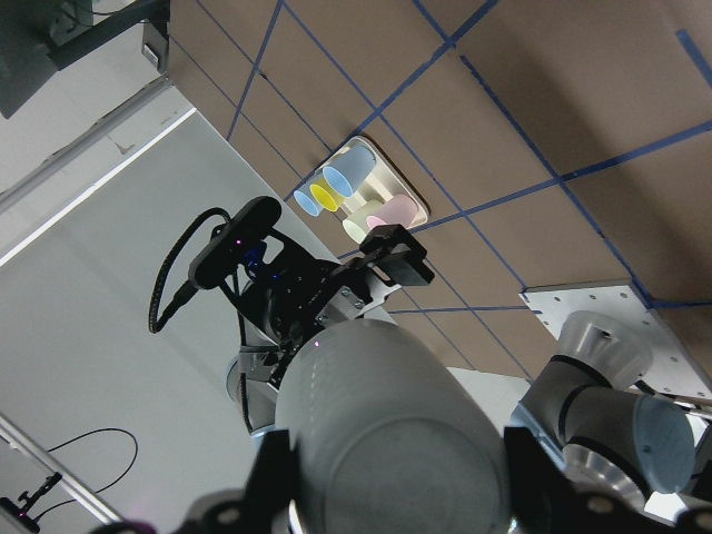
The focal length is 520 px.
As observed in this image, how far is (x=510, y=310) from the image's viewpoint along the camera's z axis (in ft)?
3.567

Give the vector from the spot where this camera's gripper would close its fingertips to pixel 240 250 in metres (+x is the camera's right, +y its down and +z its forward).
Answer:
(-0.100, -0.072, 0.227)

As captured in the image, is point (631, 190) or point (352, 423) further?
point (631, 190)

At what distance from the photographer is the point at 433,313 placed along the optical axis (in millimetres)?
1374

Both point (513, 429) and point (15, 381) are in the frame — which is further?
point (15, 381)

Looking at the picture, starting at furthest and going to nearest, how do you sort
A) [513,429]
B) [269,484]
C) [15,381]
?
[15,381] > [513,429] > [269,484]

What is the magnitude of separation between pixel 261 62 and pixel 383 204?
36.8 cm

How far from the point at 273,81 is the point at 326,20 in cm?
27.5

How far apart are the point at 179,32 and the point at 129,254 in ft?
4.482

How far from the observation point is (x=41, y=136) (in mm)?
1981

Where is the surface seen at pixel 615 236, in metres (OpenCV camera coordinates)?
(0.363, -0.046, 0.725)

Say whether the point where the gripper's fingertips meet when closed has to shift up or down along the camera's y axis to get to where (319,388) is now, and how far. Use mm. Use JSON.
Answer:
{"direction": "up", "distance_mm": 20}

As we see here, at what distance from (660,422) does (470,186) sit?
0.442 meters

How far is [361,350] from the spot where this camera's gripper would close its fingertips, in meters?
0.035

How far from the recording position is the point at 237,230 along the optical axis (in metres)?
0.389

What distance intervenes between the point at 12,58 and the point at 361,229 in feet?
2.823

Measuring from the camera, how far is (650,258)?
71.1 cm

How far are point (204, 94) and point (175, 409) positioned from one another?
1.486 meters

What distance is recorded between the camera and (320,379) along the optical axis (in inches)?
6.57

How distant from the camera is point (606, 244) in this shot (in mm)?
751

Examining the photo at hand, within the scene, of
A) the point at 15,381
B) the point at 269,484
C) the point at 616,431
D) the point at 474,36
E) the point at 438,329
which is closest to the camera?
the point at 269,484

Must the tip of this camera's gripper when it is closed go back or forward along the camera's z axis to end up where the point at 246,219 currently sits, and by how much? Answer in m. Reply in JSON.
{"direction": "forward", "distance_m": 0.232}

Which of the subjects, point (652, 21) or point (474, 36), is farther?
point (474, 36)

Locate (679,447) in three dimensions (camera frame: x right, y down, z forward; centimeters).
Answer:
(41.5, 23.0, 66.3)

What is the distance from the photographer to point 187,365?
2304mm

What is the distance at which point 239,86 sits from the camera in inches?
45.61

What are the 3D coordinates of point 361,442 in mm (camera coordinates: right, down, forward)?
(1, 44, 132)
